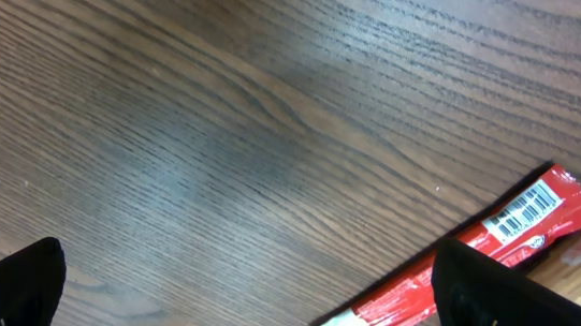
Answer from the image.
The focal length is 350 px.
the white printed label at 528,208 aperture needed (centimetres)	1.5
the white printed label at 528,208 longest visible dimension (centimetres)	3.3
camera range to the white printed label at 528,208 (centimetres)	16.4
